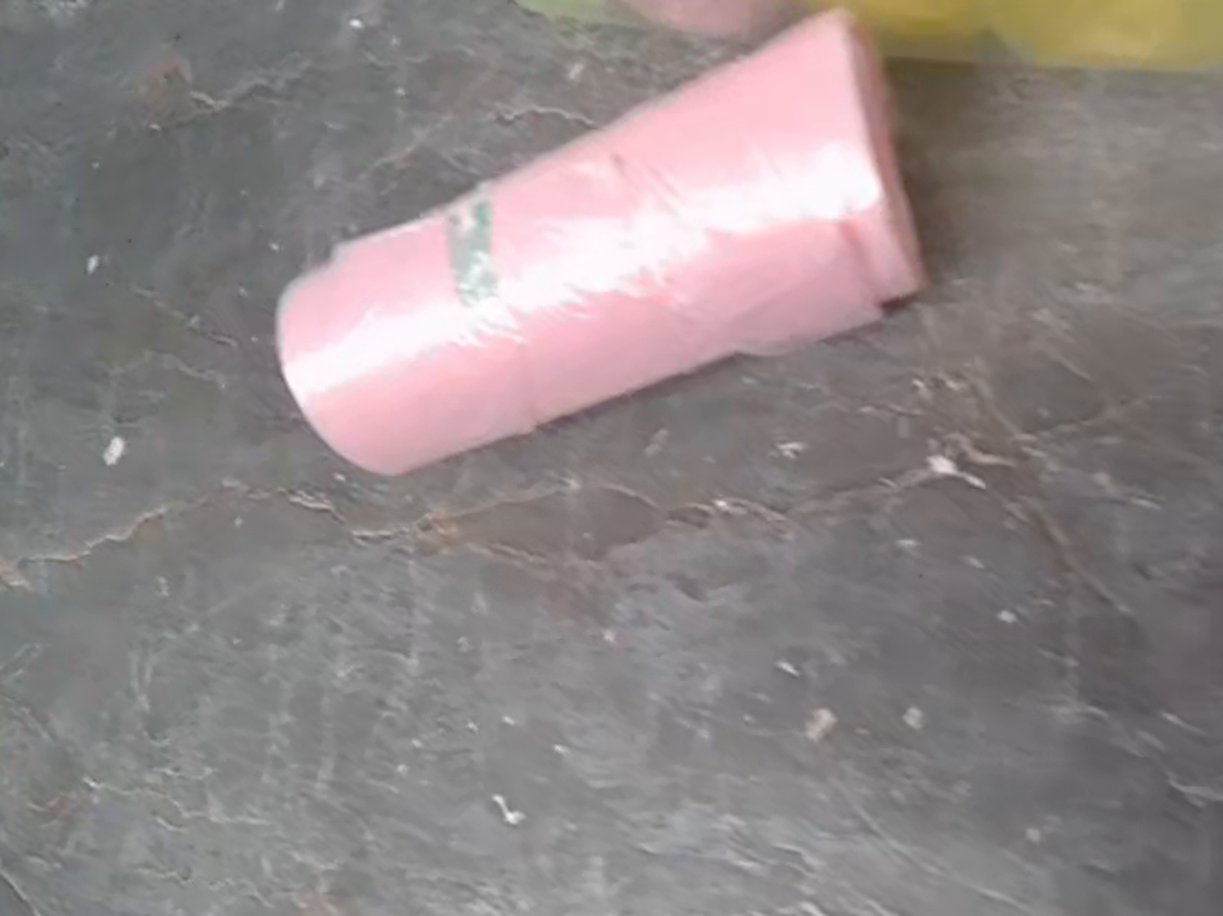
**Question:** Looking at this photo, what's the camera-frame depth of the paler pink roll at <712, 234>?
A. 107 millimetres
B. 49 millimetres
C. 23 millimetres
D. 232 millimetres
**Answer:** D

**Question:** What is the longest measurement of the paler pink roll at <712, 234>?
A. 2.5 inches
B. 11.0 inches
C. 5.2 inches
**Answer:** C

